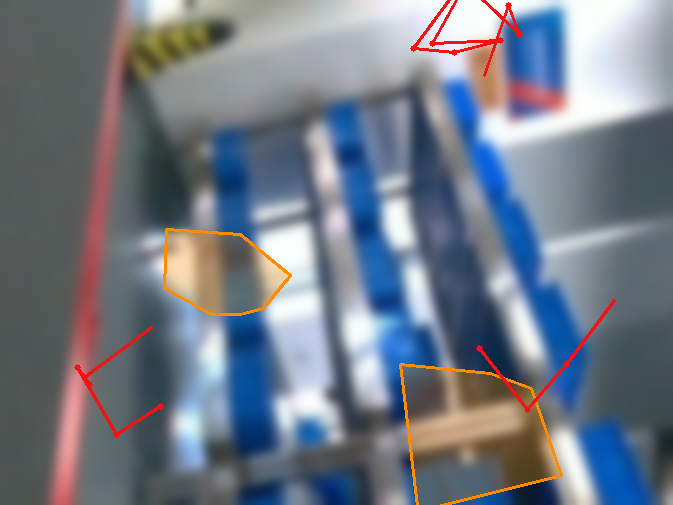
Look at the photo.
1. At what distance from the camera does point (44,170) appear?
Roughly 55.0cm.
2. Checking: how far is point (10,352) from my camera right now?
Roughly 42.9cm.
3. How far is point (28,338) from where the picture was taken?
Roughly 45.6cm.
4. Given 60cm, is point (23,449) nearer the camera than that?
Yes.
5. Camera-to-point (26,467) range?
Roughly 41.0cm.
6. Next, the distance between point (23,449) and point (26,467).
Roughly 0.9cm.
